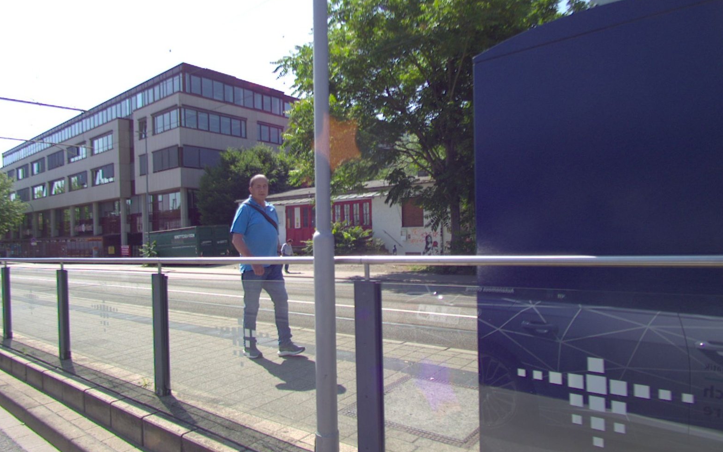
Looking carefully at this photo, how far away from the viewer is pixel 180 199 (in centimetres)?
4982

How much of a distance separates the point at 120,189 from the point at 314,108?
52973 mm

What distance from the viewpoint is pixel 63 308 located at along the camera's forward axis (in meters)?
8.55

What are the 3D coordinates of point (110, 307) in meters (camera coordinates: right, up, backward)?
(-4.70, -1.47, -8.34)

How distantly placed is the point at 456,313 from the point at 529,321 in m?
1.26

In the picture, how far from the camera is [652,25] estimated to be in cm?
171

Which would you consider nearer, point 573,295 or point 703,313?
point 703,313

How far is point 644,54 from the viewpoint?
1.70 m

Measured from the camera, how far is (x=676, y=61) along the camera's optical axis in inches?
65.2

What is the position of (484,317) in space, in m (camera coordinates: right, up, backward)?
(1.90, -1.40, -7.33)

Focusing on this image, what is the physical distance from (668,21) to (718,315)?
727cm

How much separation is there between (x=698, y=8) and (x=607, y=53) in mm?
274

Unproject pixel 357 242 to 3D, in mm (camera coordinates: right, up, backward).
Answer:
(-22, -75, -2190)

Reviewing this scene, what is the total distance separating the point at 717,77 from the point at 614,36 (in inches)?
13.8

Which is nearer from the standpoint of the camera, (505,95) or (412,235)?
(505,95)

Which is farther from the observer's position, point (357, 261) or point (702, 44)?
point (357, 261)

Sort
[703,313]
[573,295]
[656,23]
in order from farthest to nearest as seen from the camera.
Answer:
[573,295] → [703,313] → [656,23]

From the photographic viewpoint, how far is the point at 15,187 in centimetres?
6004

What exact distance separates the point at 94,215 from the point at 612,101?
61.3 meters

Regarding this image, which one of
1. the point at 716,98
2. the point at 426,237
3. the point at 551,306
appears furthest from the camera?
the point at 426,237

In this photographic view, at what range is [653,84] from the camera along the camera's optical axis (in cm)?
170

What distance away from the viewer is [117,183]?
48.7 metres

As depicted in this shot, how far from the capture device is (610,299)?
9.16 metres
